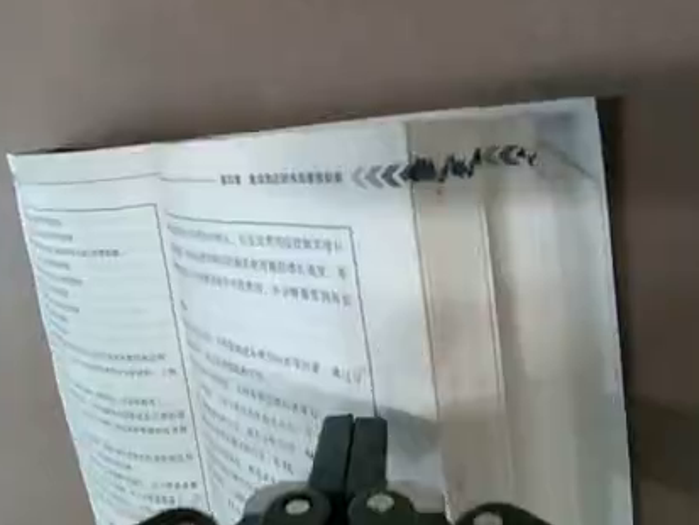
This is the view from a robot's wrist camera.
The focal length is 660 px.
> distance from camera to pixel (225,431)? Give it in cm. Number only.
24.5
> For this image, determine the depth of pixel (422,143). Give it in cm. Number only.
15.8
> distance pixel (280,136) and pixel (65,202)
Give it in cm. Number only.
13.4
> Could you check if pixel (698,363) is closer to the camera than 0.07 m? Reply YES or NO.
NO.
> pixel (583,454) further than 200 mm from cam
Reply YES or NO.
NO.
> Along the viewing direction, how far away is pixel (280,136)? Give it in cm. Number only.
18.6
